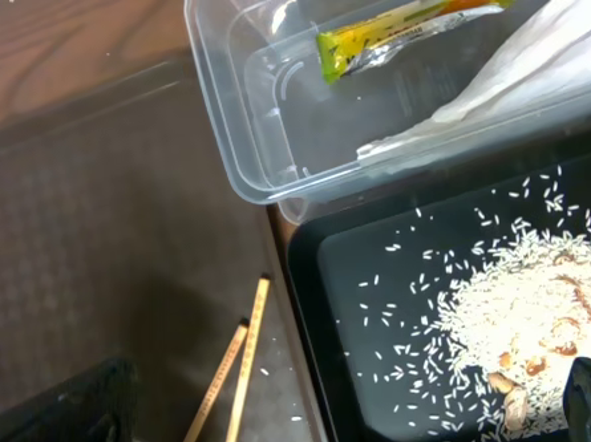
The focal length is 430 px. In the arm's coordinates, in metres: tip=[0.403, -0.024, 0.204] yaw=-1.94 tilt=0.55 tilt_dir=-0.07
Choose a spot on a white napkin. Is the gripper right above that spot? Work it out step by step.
White napkin: at (585, 39)
Going straight down, the gripper lands at: (401, 315)
Error right in the picture ≈ 0.120 m
Error up in the picture ≈ 0.178 m
Picture right, in the arm's axes = (cos(yaw), sin(yaw)) = (cos(-1.94), sin(-1.94)) = (-0.361, -0.933)
Picture up, in the arm's axes = (-sin(yaw), cos(yaw)) = (0.933, -0.361)
Move = error right × picture right + error up × picture up = 0.120 × (-0.361, -0.933) + 0.178 × (0.933, -0.361) = (0.123, -0.176) m
Target = tip + move = (0.403, -0.024) + (0.123, -0.176) = (0.526, -0.200) m
Distance to move = √(0.123² + (-0.176)²) = 0.215 m
Lined up (within 0.02 m)? 0.215 ≥ 0.02, so no
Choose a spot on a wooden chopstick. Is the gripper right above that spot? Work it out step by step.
Wooden chopstick: at (249, 356)
Going straight down, the gripper lands at: (401, 315)
Error right in the picture ≈ -0.112 m
Error up in the picture ≈ -0.033 m
Picture right, in the arm's axes = (cos(yaw), sin(yaw)) = (cos(-1.94), sin(-1.94)) = (-0.361, -0.933)
Picture up, in the arm's axes = (-sin(yaw), cos(yaw)) = (0.933, -0.361)
Move = error right × picture right + error up × picture up = -0.112 × (-0.361, -0.933) + (-0.033) × (0.933, -0.361) = (0.010, 0.116) m
Target = tip + move = (0.403, -0.024) + (0.010, 0.116) = (0.413, 0.092) m
Distance to move = √(0.010² + 0.116²) = 0.116 m
Lined up (within 0.02 m)? 0.116 ≥ 0.02, so no
